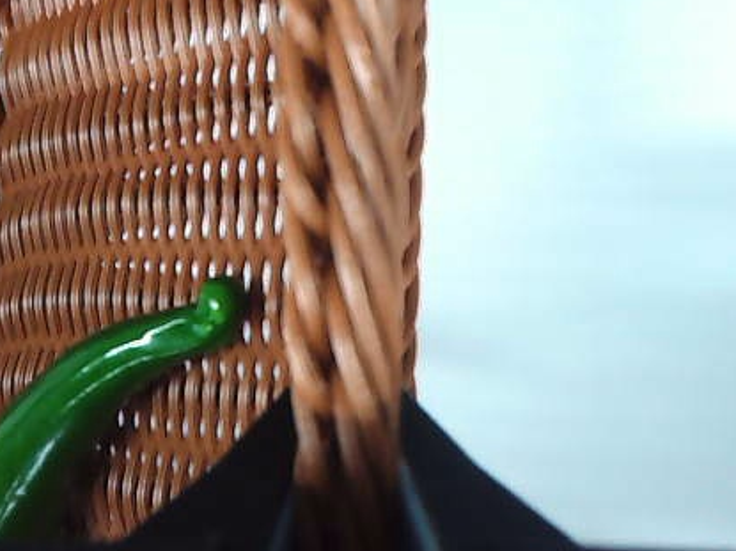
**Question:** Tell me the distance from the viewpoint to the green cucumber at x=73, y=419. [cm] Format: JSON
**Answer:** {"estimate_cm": 19.2}

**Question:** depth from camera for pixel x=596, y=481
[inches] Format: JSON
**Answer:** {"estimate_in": 10.0}

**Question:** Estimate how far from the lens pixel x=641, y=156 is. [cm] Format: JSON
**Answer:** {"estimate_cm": 26.9}

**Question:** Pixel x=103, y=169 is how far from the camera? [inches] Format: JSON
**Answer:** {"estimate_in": 8.5}

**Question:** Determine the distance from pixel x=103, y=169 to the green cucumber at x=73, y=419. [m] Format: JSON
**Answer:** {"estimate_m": 0.068}

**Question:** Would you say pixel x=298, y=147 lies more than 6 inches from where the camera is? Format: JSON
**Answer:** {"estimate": false}

